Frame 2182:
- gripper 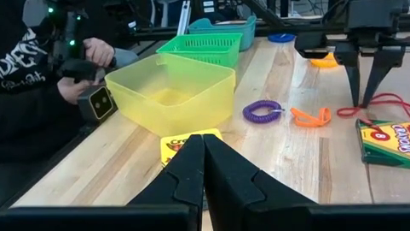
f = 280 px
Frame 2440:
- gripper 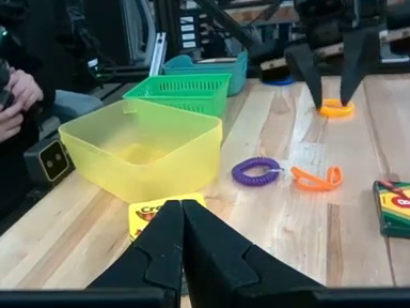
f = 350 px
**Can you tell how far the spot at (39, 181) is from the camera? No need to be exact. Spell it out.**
Forty-two centimetres

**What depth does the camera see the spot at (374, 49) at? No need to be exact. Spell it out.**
Forty centimetres

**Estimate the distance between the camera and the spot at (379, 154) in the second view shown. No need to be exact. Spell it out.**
Forty-three centimetres

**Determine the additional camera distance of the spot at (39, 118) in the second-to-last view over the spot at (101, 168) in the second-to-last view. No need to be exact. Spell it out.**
Fourteen centimetres

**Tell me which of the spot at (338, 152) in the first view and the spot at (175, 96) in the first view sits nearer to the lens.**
The spot at (338, 152) in the first view

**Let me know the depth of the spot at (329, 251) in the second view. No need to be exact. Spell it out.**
Thirty centimetres

